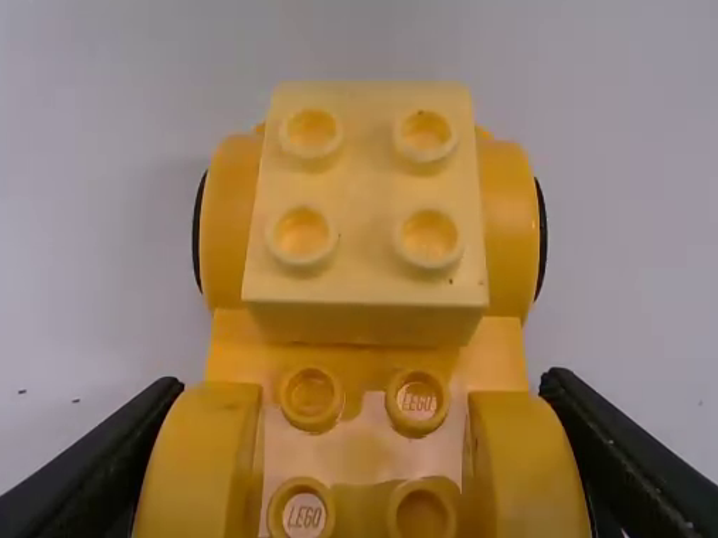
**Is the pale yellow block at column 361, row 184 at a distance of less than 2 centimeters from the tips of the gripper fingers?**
no

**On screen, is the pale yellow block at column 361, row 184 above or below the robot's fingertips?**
above

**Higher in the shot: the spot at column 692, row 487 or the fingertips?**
the fingertips

